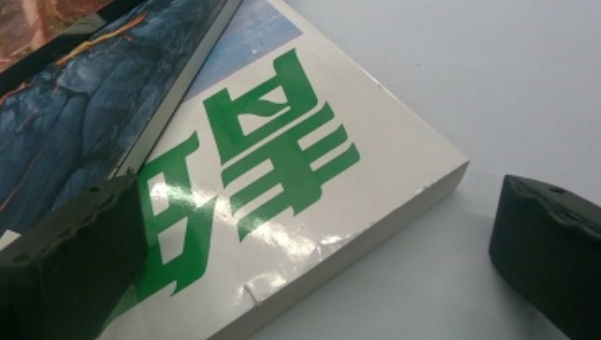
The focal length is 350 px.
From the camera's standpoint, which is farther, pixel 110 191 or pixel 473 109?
pixel 473 109

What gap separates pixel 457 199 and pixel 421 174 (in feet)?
0.072

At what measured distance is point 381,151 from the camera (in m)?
0.097

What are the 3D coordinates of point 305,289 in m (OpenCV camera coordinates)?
(0.001, 0.031, 0.091)

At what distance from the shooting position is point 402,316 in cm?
9.2

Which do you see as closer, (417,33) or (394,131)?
(394,131)

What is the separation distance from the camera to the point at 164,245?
9.3cm

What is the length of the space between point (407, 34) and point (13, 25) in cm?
16.0

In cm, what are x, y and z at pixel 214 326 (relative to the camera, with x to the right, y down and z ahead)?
(-2.0, 3.6, 8.1)

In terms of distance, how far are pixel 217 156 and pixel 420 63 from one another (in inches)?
3.32

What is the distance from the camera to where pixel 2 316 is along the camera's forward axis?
0.051m

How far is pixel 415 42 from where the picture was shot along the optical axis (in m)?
0.141

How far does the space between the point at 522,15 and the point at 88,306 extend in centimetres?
17.0

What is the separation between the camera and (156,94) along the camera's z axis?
11.2 centimetres

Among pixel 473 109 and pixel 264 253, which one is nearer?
pixel 264 253

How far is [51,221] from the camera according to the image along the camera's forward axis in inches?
2.49

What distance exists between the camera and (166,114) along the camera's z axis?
4.42 inches

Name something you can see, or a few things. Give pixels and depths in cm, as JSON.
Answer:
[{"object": "book", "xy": [268, 183], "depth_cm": 9.8}]
